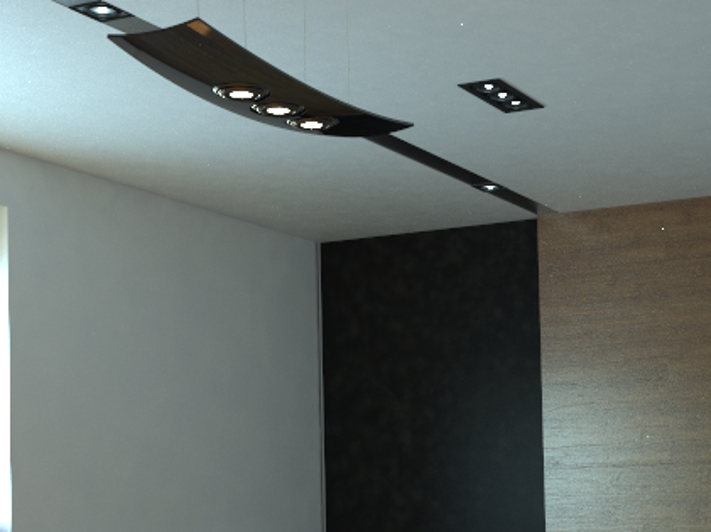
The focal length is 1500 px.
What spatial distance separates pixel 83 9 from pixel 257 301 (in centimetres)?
516

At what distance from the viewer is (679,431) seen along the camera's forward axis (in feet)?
36.8

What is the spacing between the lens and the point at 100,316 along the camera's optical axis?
10657 millimetres

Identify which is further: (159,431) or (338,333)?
(338,333)

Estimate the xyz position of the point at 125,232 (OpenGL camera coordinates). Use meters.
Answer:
(-1.61, 0.22, -11.01)

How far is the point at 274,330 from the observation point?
12510 millimetres

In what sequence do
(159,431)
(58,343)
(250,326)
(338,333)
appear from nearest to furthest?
(58,343) < (159,431) < (250,326) < (338,333)

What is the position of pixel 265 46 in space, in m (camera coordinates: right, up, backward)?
(-0.44, 1.10, -7.93)

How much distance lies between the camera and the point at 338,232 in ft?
41.9

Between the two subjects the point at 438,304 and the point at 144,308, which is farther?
the point at 438,304

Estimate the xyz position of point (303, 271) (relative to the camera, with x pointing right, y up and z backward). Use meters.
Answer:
(-0.44, -0.05, -12.99)

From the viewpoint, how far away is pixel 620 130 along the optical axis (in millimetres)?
9518

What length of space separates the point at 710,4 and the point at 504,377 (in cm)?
540

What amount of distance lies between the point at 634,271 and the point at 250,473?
11.3ft

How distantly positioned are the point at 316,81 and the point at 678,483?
459cm

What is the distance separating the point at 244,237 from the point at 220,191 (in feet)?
3.56

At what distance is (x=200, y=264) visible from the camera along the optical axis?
11.7 m

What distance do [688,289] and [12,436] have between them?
16.6 feet

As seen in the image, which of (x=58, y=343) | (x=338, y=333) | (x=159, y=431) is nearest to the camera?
(x=58, y=343)

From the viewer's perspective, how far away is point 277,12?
7432 millimetres

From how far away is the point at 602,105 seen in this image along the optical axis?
29.4 feet

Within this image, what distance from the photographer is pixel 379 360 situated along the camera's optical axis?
41.9ft

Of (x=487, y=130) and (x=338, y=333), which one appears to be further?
(x=338, y=333)
